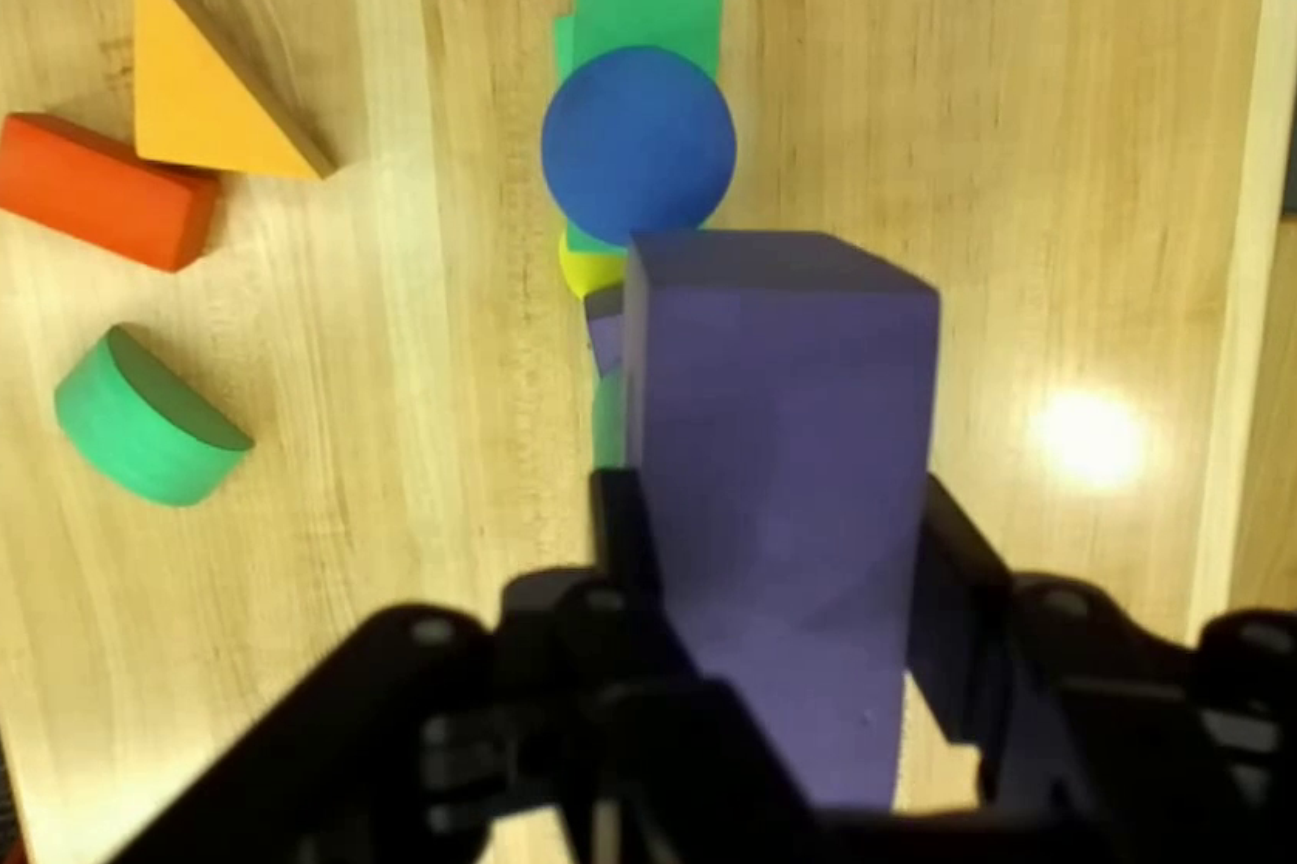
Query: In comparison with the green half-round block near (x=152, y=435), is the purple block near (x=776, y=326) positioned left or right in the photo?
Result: right
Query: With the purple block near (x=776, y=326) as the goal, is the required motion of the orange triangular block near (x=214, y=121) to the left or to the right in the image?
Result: right
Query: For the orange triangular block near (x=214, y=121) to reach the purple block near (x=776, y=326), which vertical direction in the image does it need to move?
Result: down
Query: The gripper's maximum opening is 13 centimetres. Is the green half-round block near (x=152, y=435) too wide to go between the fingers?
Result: no
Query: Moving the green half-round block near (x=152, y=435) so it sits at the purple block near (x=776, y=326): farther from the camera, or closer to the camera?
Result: closer
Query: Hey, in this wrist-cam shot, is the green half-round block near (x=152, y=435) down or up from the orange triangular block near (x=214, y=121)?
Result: down
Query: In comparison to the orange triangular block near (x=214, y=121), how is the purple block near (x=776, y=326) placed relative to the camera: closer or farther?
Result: closer
